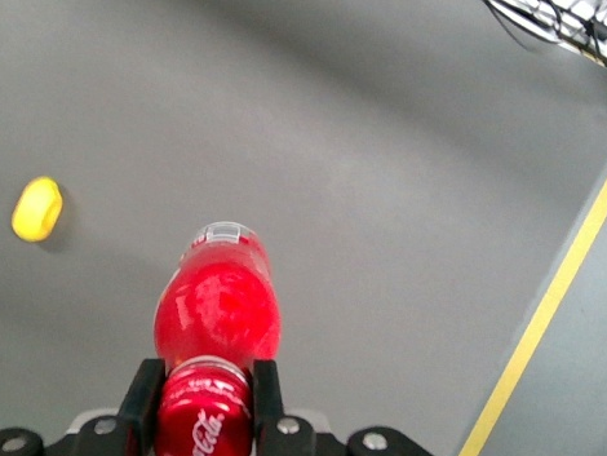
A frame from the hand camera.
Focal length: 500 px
Prompt: Given the lemon and the bottle, return the one closer to the camera.
Response: The bottle.

Prompt: What's the real length of the lemon, longest dimension (centimeters)? Roughly is fine.
Response: 8 centimetres.

Prompt: Estimate the lemon's real width, not how big it looks in the image. Give it in centimeters. Roughly is fine.
Response: 5 centimetres.

Prompt: How far are the bottle seen at (216, 309) and the lemon seen at (38, 208) from each other (centimeters)? Roughly is fine.
Response: 50 centimetres.

